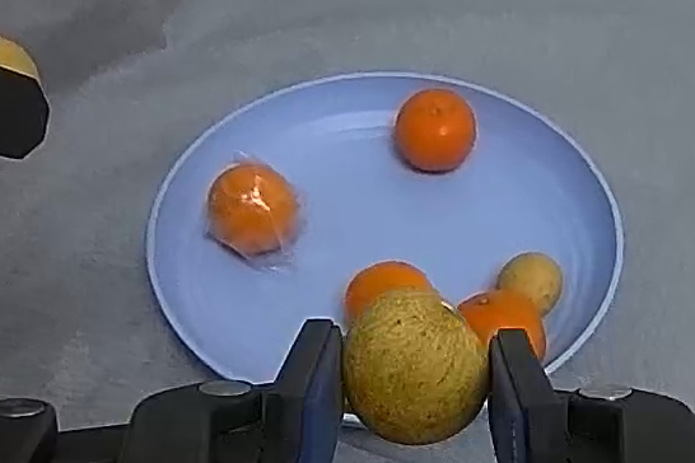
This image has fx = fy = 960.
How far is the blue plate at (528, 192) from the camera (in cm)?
40.7
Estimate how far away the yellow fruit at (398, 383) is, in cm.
13.6
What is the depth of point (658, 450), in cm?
8.6
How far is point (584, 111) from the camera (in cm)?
49.1
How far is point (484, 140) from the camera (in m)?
0.45
